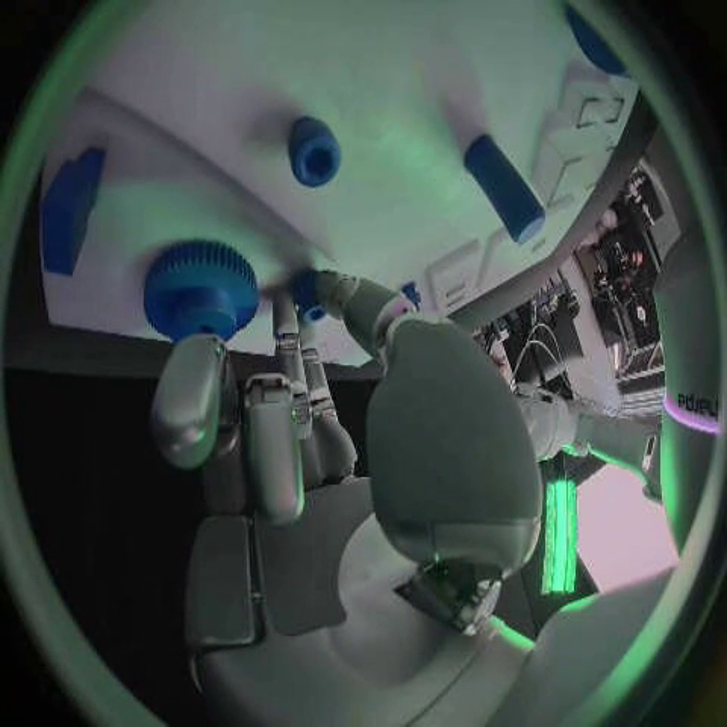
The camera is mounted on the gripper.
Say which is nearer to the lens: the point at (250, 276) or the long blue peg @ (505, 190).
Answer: Pretty sure it's the long blue peg @ (505, 190).
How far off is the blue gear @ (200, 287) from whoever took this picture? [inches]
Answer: It's about 3.0in away.
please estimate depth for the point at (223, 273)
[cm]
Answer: About 7.7cm from the camera.
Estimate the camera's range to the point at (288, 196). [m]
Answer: 0.072m or so.
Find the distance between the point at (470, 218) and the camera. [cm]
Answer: Its depth is about 12.4cm.
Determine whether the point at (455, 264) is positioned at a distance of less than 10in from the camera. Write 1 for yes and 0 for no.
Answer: 1
